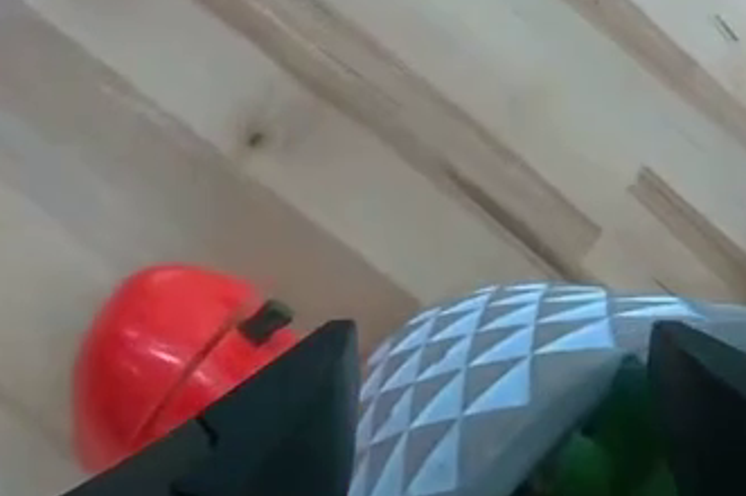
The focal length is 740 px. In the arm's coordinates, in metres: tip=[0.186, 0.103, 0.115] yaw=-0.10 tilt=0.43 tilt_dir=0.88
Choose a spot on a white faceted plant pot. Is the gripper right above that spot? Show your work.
White faceted plant pot: at (481, 388)
Going straight down, the gripper lands at: (386, 284)
Error right in the image ≈ -0.001 m
Error up in the image ≈ -0.010 m
Image right, in the arm's axes = (cos(yaw), sin(yaw)) = (cos(-0.10), sin(-0.10)) = (0.995, -0.100)
Image up, in the arm's axes = (-sin(yaw), cos(yaw)) = (0.100, 0.995)
Move = error right × image right + error up × image up = -0.001 × (0.995, -0.100) + (-0.010) × (0.100, 0.995) = (-0.002, -0.010) m
Goal = tip + move = (0.186, 0.103) + (-0.002, -0.010) = (0.184, 0.093) m
Length of the move = √((-0.002)² + (-0.010)²) = 0.010 m
Lined up (within 0.02 m)? 0.010 < 0.02, so yes
